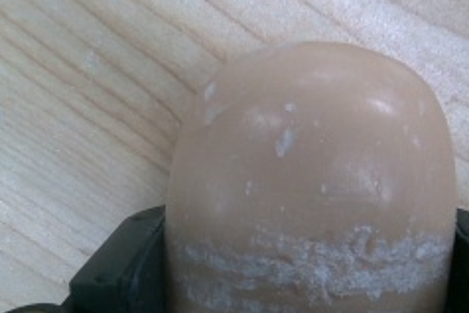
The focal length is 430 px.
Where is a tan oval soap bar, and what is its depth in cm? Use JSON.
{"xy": [310, 223], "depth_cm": 6.7}
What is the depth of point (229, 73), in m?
0.070
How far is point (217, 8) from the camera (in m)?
0.088
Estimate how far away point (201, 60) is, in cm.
9.1
